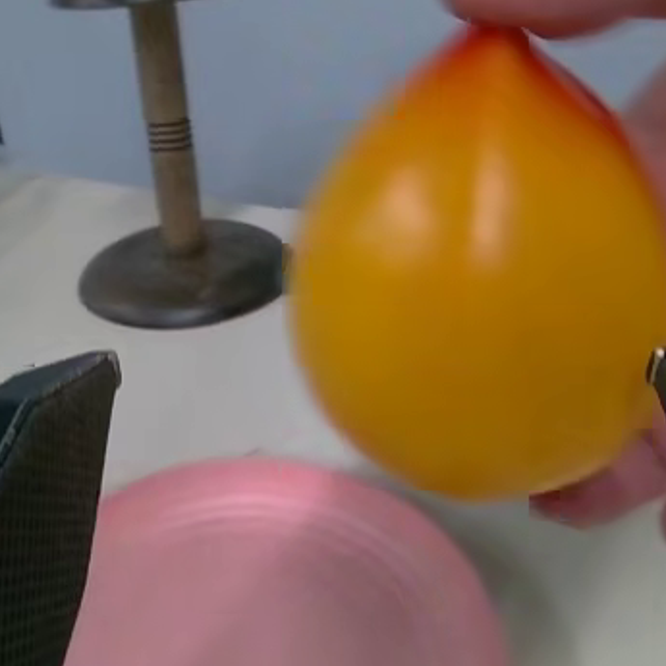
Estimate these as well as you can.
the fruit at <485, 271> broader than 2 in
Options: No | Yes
Yes
